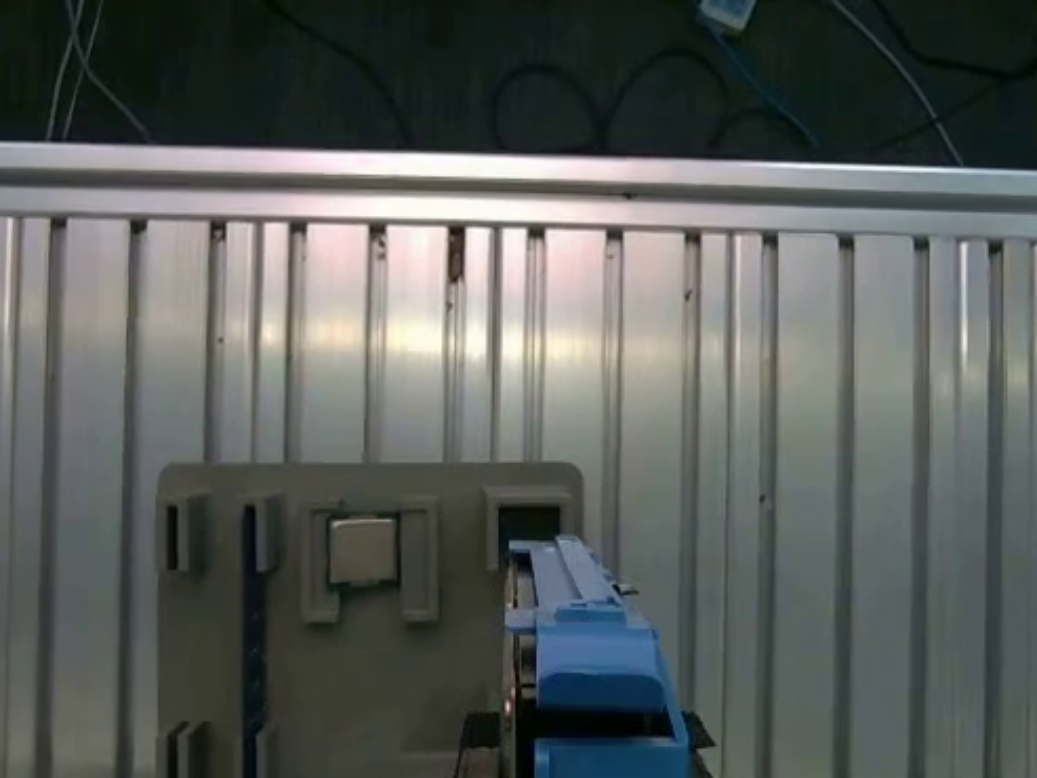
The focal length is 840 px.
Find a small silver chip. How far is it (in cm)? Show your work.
Location: (362, 547)
Edge pixels: (329, 551), (396, 551)
Span in pixels = 396 - 329 = 67 px
Actual span ≈ 3.2 cm
Distance from the camera = focal length × actual span / span in pixels = 840 × 3.2 / 67 = 40.1 cm
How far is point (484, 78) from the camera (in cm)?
126.8
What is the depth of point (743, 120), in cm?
128.1
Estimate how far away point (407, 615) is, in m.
0.399
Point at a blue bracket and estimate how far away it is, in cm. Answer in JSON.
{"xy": [596, 745], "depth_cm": 11.0}
